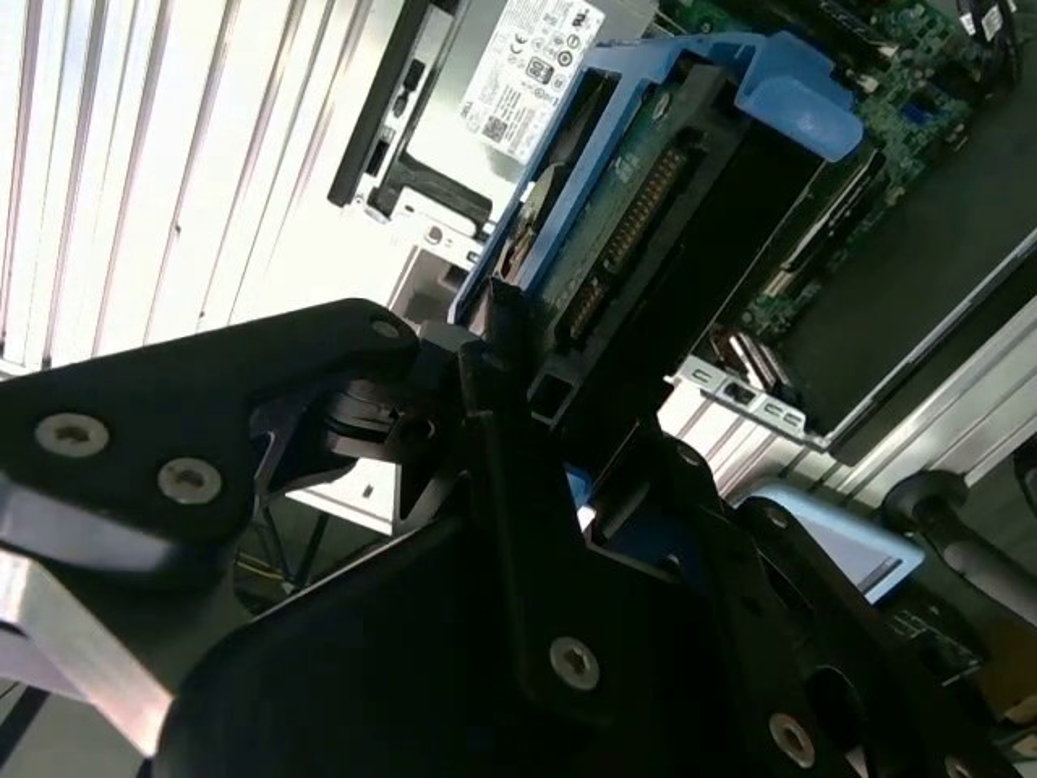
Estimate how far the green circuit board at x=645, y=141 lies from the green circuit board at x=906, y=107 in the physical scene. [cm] 42.0 centimetres
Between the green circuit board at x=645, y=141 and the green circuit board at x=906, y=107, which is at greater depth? the green circuit board at x=906, y=107
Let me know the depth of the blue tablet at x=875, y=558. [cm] 66.7 centimetres
